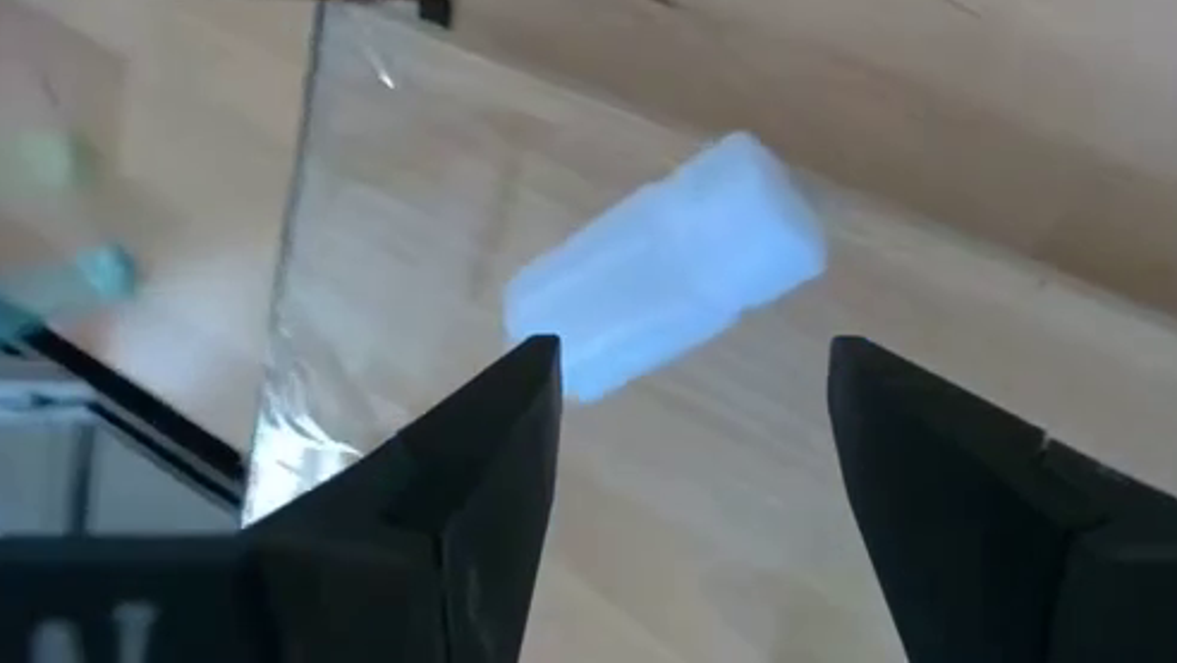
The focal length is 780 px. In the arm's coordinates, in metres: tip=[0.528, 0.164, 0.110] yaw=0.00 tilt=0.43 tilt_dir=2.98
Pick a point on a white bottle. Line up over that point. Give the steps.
White bottle: at (709, 242)
Spot straight below the gripper: (785, 267)
Error right in the picture ~ -0.014 m
Error up in the picture ~ 0.005 m
Picture right, in the arm's axes = (cos(yaw), sin(yaw)) = (cos(0.00), sin(0.00)) = (1.000, 0.000)
Picture up, in the arm's axes = (-sin(yaw), cos(yaw)) = (0.000, 1.000)
Move = error right * picture right + error up * picture up = -0.014 * (1.000, 0.000) + 0.005 * (0.000, 1.000) = (-0.014, 0.005) m
Target = tip + move = (0.528, 0.164) + (-0.014, 0.005) = (0.514, 0.169) m
Length of the move = sqrt((-0.014)**2 + 0.005**2) = 0.015 m
Lined up to begin with (within 0.02 m)? 0.015 < 0.02, so yes
